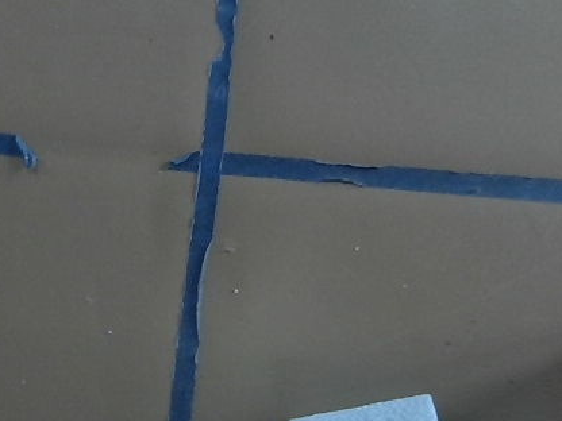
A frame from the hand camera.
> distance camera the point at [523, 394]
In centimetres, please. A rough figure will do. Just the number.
24
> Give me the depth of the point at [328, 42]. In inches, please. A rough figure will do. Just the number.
11
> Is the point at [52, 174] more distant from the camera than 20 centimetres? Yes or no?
Yes
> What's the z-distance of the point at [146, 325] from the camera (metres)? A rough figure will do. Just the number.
0.27
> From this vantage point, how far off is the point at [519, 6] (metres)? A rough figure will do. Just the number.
0.25
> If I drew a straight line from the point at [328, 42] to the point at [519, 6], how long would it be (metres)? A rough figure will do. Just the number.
0.08
